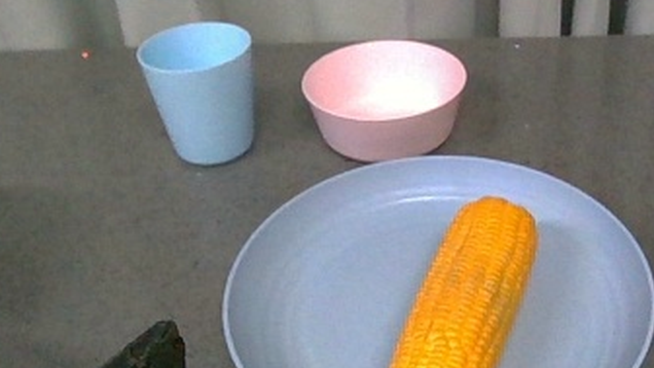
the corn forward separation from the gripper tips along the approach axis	21.1 cm.
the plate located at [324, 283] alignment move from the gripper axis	7.3 cm left, 20.5 cm down.
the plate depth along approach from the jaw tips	26.7 cm.
